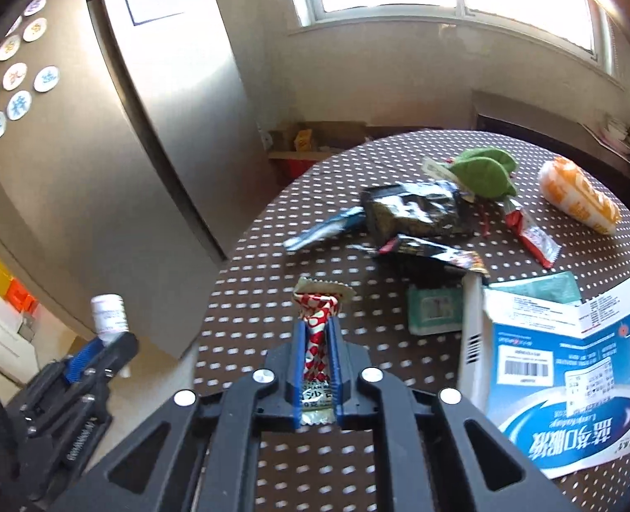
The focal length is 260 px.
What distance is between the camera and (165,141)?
0.645m

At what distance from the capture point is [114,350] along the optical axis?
0.122 meters

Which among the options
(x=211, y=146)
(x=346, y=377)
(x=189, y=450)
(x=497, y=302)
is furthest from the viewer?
(x=211, y=146)

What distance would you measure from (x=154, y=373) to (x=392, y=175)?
117.3 centimetres

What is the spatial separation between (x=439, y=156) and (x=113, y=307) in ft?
1.206

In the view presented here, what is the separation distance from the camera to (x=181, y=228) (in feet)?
2.643

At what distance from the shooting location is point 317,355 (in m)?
0.108

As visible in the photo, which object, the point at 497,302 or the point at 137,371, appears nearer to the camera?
the point at 497,302

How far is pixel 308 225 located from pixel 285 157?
3.560 ft

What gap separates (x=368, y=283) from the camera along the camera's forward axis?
17.4 cm

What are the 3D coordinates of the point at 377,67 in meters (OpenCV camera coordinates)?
(0.274, -0.832, 0.876)

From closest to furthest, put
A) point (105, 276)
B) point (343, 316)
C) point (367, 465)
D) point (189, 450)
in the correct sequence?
1. point (189, 450)
2. point (367, 465)
3. point (343, 316)
4. point (105, 276)

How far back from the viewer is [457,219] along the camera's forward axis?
0.190 m

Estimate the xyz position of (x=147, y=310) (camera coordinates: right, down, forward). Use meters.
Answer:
(-0.587, 0.189, 0.743)

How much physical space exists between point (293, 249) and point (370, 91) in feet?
3.673

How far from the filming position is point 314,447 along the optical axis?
10.7cm

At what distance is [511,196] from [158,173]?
2.829ft

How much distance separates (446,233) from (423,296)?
6.7 cm

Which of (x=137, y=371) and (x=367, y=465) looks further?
(x=137, y=371)

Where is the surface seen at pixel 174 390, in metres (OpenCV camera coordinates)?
(-0.574, 0.543, 0.821)

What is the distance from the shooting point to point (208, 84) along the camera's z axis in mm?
696

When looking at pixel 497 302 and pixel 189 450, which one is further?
pixel 497 302

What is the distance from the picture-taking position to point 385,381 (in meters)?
0.073
